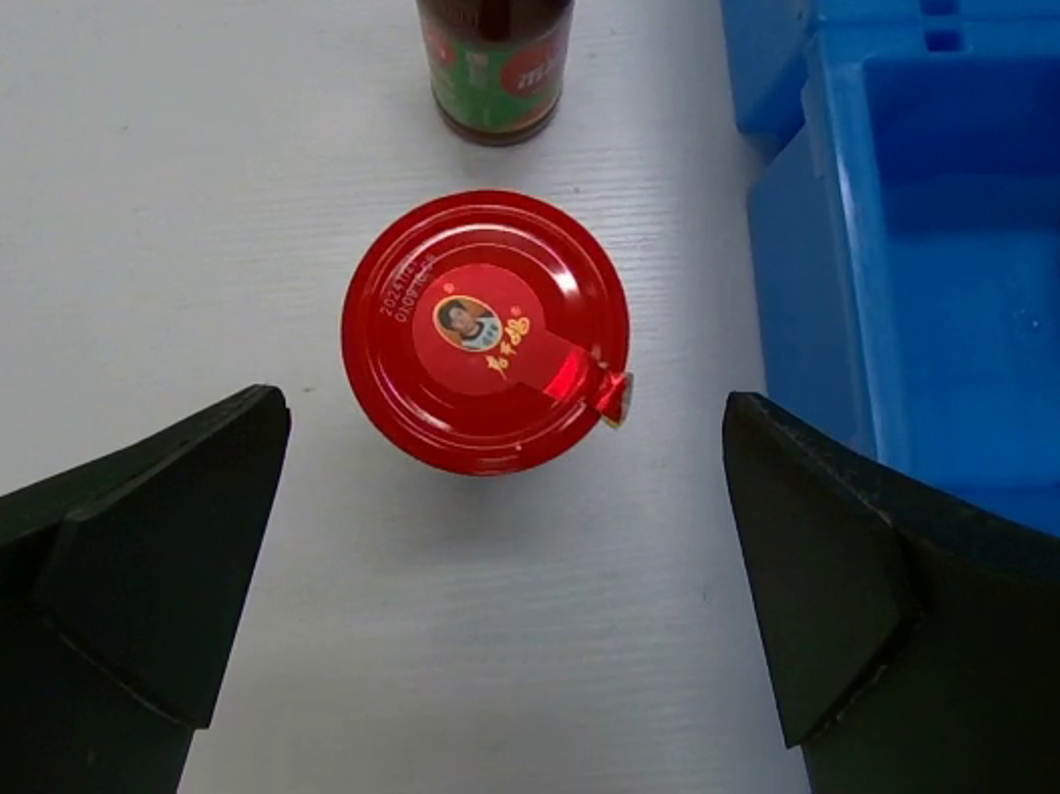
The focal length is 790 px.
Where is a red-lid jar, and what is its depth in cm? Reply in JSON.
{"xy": [487, 306], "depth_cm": 17.9}
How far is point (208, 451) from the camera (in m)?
0.117
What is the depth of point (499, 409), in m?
0.175
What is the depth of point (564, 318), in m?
0.179
